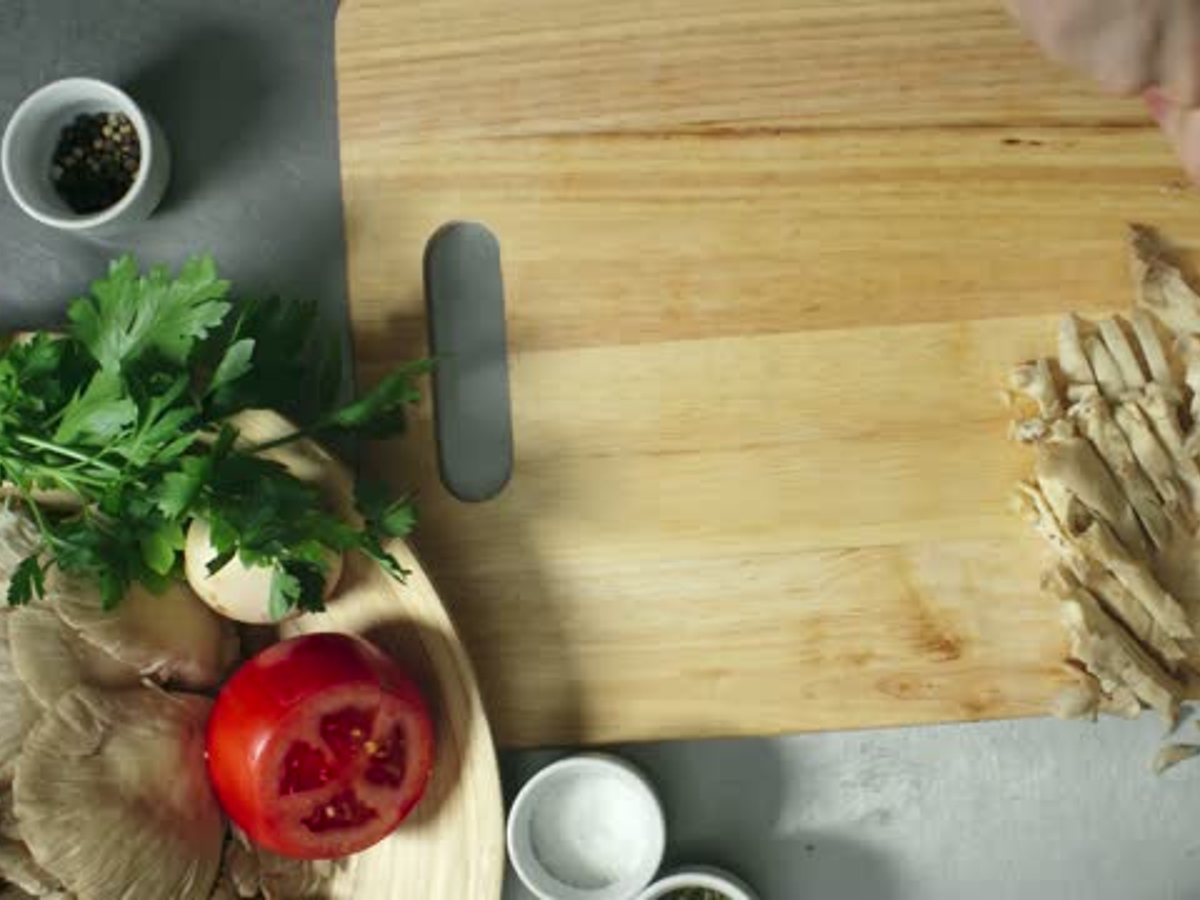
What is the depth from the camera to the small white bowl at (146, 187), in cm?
57.4
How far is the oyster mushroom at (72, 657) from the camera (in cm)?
50.0
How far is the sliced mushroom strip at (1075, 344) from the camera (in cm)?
57.2
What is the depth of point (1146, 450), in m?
0.565
